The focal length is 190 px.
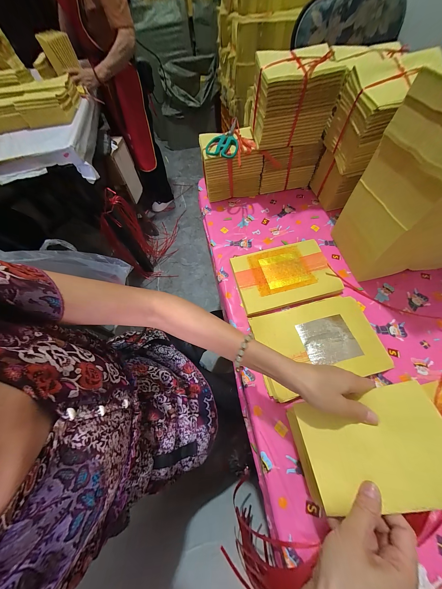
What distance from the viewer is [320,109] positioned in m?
0.437

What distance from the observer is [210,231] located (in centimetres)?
58.4

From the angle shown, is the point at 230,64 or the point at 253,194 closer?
the point at 253,194

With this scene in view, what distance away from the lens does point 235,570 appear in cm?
37.9

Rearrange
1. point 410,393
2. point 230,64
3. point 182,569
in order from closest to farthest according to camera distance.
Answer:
point 410,393 < point 182,569 < point 230,64

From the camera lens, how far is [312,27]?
72.9 centimetres

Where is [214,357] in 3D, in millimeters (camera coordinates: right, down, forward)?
(-32, 328, 1021)

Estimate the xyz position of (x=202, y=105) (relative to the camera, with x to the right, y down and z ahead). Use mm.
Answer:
(-166, -1738, 1789)

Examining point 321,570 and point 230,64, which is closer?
point 321,570

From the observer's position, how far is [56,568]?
6.03 inches

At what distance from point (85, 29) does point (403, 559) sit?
190.0cm

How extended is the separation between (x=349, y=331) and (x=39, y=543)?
19.52 inches

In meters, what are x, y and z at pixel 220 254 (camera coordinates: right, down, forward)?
(-0.002, -0.110, 0.531)

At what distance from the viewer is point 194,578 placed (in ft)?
1.297

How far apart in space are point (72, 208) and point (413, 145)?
1843 millimetres

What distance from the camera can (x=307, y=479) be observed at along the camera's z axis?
31.4cm

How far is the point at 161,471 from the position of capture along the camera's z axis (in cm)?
37.5

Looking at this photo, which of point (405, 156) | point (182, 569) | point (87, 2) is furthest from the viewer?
point (87, 2)

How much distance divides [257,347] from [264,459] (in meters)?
0.222

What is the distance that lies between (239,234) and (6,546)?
59.2cm

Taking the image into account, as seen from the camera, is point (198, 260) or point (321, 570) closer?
point (321, 570)

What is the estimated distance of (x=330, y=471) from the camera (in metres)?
0.246

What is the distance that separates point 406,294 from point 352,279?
113mm
